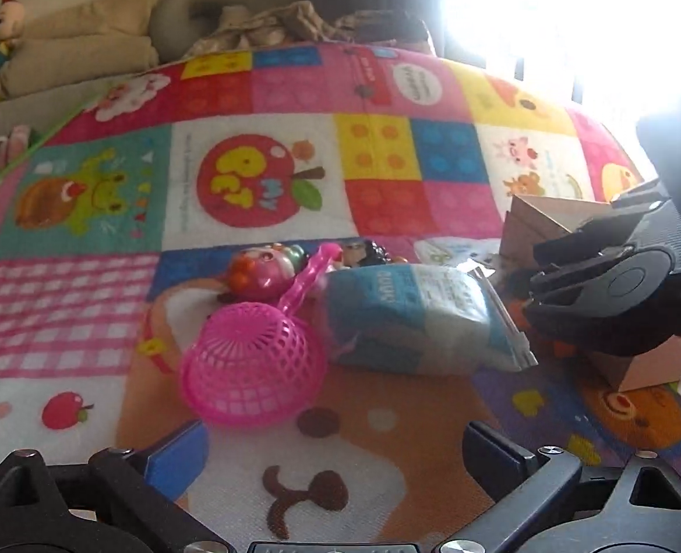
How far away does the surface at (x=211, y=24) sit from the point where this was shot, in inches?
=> Approximately 43.1 in.
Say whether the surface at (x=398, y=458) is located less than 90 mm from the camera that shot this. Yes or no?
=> No.
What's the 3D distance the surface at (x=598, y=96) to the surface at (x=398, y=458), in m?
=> Approximately 2.883 m.
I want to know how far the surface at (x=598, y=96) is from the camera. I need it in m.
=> Approximately 2.236 m.
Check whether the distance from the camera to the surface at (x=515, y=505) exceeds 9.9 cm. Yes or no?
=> No.
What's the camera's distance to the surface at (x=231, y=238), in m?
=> Approximately 0.434 m.
